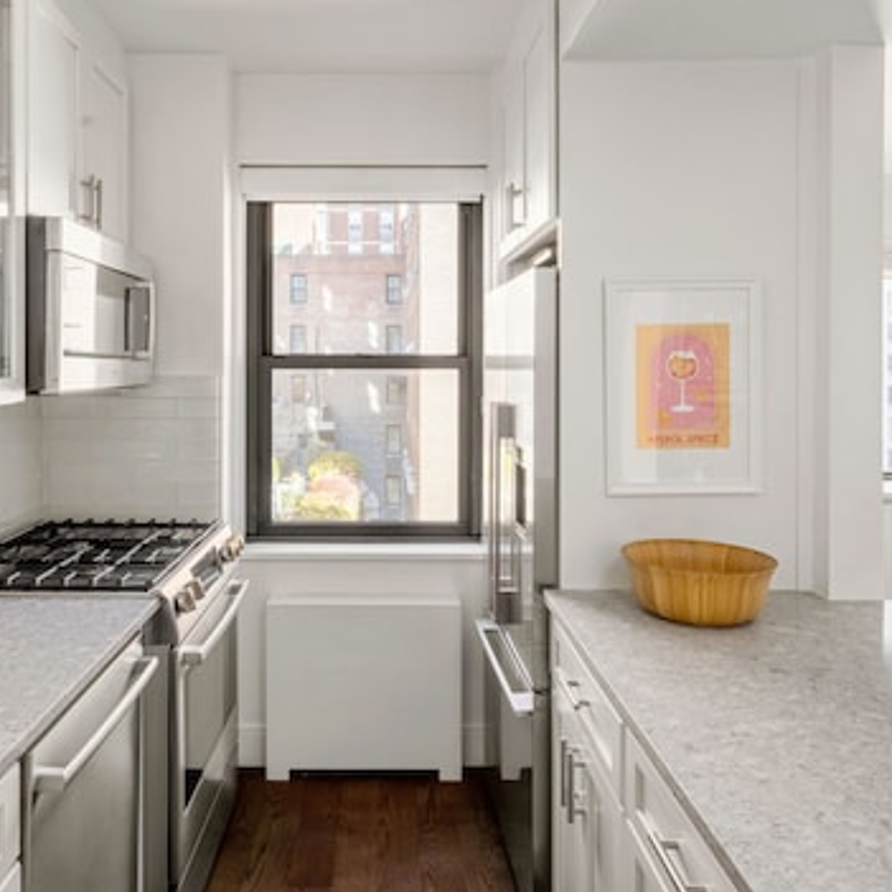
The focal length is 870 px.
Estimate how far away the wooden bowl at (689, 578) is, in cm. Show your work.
Endpoints: (620, 553), (776, 569)
Real size ≈ 33.7 cm
Apparent size = √((776 - 620)² + (569 - 553)²) = 157 px
Distance = focal length × real size / apparent size = 870 × 33.7 / 157 = 186.7 cm
